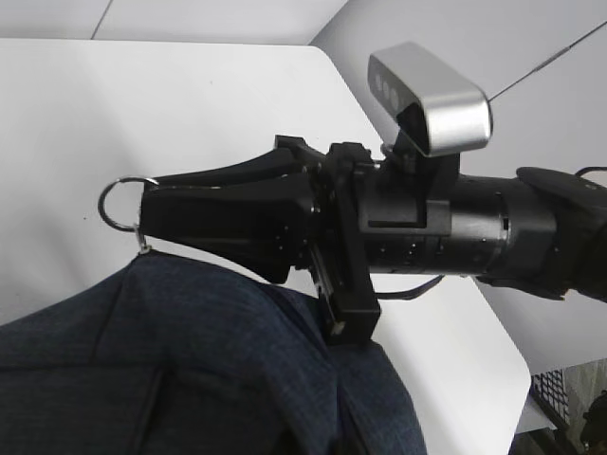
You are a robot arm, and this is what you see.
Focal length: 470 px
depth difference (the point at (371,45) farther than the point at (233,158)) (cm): 23
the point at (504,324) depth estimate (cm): 72
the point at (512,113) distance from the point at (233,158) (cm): 39
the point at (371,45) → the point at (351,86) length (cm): 7
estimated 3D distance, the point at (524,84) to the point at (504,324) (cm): 35
